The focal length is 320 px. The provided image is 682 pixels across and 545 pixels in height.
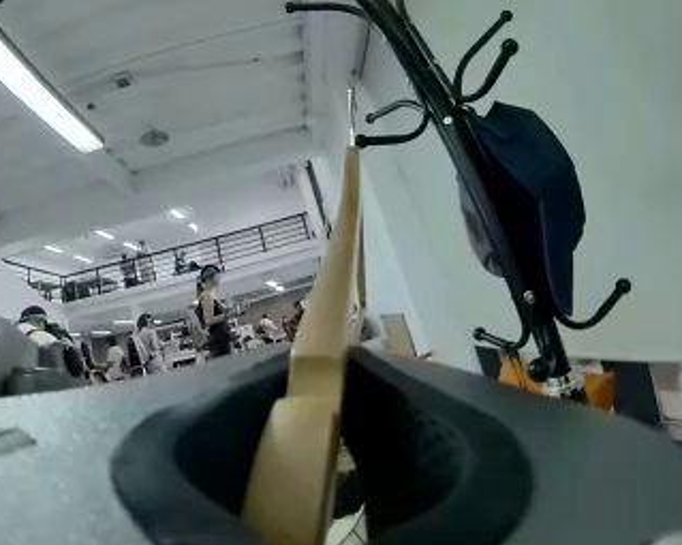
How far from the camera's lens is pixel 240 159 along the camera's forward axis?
2861 mm

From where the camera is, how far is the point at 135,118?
2056 mm

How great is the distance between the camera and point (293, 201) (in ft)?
11.693

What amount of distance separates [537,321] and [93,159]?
3068mm

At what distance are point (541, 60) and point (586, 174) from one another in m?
0.313

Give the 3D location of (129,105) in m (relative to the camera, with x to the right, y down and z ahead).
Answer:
(-1.594, -1.159, 1.900)

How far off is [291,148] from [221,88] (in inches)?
37.76

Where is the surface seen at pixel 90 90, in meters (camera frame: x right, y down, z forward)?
(-1.731, -1.139, 1.611)

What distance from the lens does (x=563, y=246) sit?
0.321 metres

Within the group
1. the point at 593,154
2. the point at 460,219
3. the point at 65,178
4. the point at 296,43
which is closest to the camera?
the point at 593,154

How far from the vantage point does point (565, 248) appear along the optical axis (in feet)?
1.060

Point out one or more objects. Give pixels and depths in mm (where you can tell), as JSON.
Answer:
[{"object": "stand", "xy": [452, 122], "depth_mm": 382}, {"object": "hanger", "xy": [321, 283]}]

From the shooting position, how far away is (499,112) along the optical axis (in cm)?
35.7

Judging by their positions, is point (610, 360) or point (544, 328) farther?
point (610, 360)

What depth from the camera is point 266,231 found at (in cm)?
361.5

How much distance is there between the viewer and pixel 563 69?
58.6 centimetres

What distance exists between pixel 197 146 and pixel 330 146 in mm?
1276

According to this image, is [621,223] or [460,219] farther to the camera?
[460,219]
